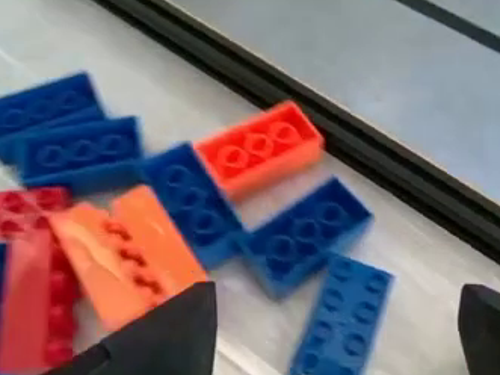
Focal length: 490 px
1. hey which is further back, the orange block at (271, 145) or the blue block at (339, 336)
The orange block
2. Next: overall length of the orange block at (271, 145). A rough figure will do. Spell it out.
Six centimetres
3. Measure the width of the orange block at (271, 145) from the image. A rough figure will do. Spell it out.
Four centimetres
